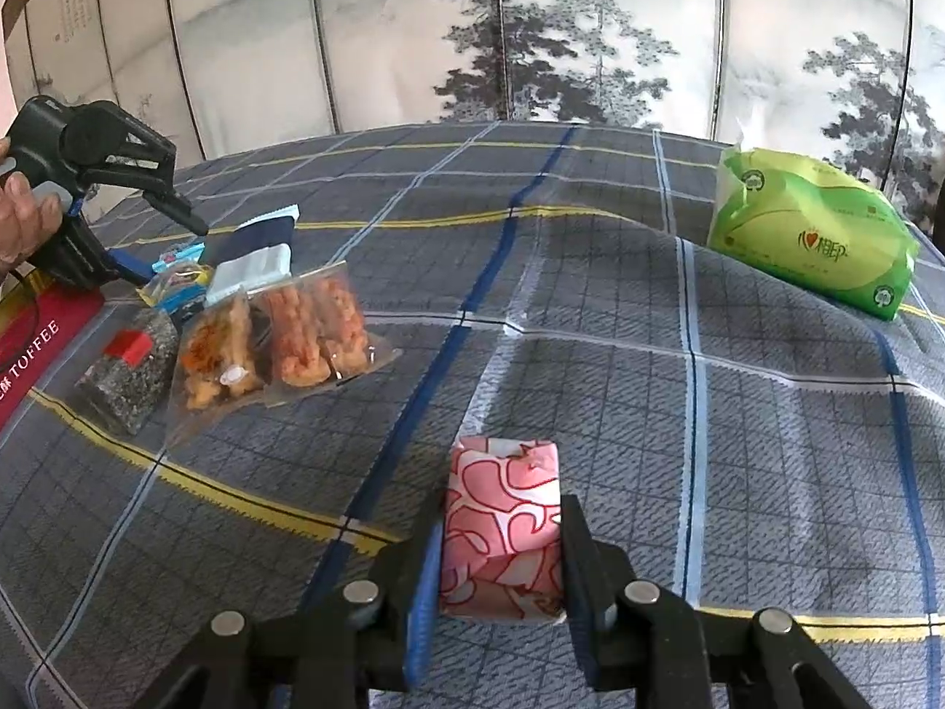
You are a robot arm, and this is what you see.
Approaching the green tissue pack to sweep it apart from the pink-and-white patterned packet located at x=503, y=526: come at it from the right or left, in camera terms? Left.
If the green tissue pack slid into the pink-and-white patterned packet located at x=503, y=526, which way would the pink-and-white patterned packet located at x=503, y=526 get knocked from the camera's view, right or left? Left.
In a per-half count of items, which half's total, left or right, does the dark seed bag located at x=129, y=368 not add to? Right.
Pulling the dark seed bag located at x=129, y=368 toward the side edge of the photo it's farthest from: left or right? Right.
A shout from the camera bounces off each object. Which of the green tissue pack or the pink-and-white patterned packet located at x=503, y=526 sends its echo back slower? The green tissue pack.
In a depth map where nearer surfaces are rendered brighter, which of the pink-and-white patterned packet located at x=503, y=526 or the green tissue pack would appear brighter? The pink-and-white patterned packet.
